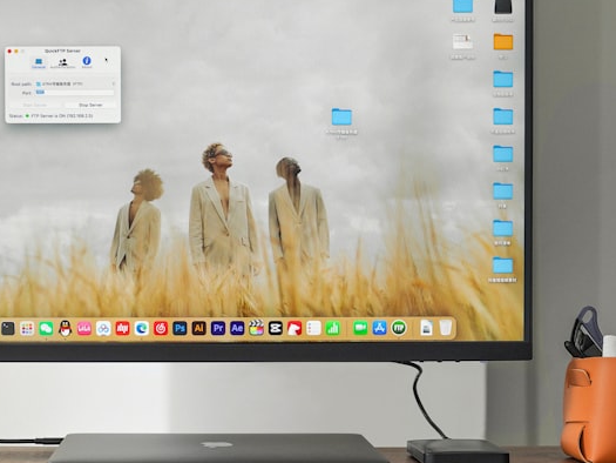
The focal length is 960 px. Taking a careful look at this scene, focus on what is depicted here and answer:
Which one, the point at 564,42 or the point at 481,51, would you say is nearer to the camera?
the point at 481,51

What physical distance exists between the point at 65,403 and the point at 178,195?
1167 millimetres

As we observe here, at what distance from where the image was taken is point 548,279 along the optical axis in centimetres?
216

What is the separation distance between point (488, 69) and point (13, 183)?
484 mm

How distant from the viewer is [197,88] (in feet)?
3.12

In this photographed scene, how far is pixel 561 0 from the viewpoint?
2192 millimetres

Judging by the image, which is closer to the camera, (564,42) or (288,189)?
(288,189)

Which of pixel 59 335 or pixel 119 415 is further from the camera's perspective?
pixel 119 415

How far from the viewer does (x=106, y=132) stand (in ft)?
3.08

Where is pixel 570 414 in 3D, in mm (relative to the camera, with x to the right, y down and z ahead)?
(259, 182, 979)

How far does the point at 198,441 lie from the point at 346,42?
1.42 ft

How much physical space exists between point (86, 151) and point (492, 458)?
1.62ft

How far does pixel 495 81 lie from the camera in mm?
981

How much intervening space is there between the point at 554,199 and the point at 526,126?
122cm

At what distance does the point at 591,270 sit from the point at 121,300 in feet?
4.82

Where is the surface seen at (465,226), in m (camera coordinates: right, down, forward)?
(0.16, 0.00, 0.98)

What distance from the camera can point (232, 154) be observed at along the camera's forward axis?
954mm

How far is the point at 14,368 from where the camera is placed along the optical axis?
1.96 metres

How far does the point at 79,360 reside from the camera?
3.07ft

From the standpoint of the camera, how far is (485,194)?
0.98 meters

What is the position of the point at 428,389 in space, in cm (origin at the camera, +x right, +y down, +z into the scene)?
(24, 32, 197)
